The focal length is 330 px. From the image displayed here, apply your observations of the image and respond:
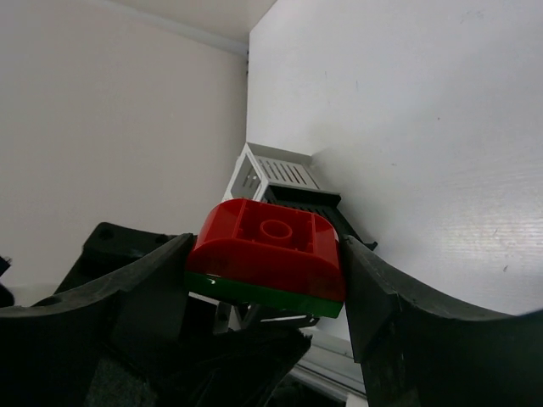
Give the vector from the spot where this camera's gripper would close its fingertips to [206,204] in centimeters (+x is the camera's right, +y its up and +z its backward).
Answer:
(-16.9, 1.0, -65.7)

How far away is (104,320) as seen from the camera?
0.073m

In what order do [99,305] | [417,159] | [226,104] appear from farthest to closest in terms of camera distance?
[226,104] > [417,159] > [99,305]

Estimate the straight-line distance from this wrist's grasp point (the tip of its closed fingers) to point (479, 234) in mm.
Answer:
282

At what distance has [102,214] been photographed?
2.258 feet

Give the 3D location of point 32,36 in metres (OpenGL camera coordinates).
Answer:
(-0.503, 0.337, -0.672)

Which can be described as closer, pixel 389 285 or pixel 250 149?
pixel 389 285

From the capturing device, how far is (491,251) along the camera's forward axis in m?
0.326

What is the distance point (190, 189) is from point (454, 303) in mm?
760

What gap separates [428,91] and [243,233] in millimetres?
368

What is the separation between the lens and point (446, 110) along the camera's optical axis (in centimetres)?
38.1

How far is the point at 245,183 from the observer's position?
55.3 centimetres

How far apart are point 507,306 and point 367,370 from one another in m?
0.285

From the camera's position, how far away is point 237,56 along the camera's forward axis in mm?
913

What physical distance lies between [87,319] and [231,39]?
94.7 cm

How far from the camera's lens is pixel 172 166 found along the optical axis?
0.778 metres

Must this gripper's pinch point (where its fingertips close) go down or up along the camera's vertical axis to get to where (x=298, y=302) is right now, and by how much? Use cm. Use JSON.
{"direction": "down", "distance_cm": 1.9}

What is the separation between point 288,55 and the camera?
2.272 feet

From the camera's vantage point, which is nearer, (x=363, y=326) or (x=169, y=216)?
(x=363, y=326)

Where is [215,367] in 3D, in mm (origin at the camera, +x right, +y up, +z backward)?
(-25, -64, -128)

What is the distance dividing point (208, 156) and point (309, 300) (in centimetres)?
74.2

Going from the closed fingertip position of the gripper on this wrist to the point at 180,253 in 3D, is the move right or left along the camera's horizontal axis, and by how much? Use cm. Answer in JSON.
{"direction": "left", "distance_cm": 3.1}

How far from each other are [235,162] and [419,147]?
537 millimetres

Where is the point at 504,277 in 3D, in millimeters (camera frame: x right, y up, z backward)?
(215, -73, -314)

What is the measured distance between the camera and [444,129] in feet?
1.250

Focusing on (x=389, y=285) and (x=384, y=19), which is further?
(x=384, y=19)

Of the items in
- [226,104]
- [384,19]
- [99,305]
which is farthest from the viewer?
[226,104]
